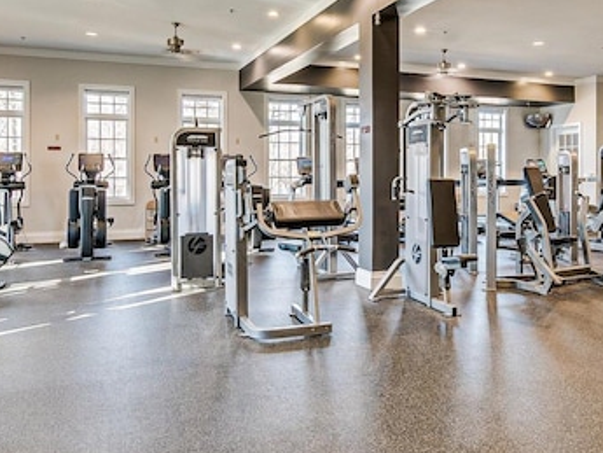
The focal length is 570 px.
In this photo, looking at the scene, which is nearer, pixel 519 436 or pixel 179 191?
pixel 519 436

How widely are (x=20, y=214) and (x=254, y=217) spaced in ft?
22.9

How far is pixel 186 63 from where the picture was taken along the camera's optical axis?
34.9 ft

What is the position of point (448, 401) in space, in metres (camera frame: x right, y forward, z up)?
(0.75, 2.91, -0.87)

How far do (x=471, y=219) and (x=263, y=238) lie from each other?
4.03 meters

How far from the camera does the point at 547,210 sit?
561 centimetres

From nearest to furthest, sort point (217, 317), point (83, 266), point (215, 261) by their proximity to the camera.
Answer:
point (217, 317) → point (215, 261) → point (83, 266)

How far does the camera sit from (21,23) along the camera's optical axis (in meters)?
8.32

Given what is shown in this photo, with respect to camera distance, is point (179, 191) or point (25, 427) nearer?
point (25, 427)

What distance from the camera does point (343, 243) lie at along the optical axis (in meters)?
7.17

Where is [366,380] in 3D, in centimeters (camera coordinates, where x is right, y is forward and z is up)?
(37, 326, -85)

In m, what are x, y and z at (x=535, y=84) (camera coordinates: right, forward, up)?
(5.03, 11.57, 3.03)

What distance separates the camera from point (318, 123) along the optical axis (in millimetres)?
6960

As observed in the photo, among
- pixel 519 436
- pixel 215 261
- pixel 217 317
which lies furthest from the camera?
pixel 215 261

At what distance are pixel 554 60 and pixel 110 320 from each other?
28.6 ft

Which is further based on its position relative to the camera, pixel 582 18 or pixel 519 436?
pixel 582 18

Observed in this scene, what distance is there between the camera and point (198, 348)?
13.1 feet

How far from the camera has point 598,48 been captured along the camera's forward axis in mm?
8698

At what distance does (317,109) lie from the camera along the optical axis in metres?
6.89

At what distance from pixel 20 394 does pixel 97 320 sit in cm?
155

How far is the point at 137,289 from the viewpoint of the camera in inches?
239

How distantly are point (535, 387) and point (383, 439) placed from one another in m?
1.03

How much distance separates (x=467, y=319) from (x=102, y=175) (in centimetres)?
780
